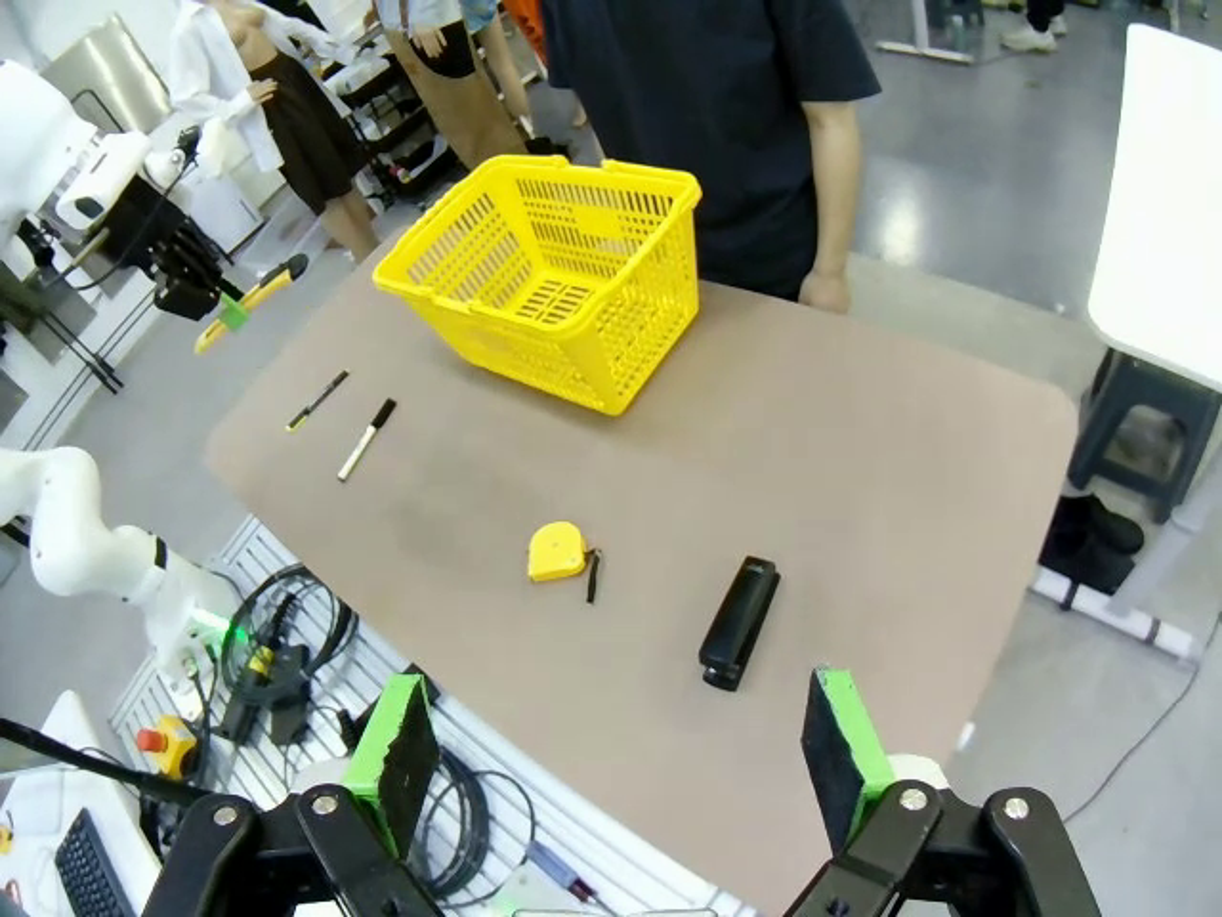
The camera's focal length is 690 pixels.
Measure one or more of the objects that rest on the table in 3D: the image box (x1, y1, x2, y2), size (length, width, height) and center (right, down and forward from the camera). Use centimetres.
black stapler: [699, 556, 781, 692], [11.5, 3.8, 4.9], [11.6, 14.7, 59.4] cm

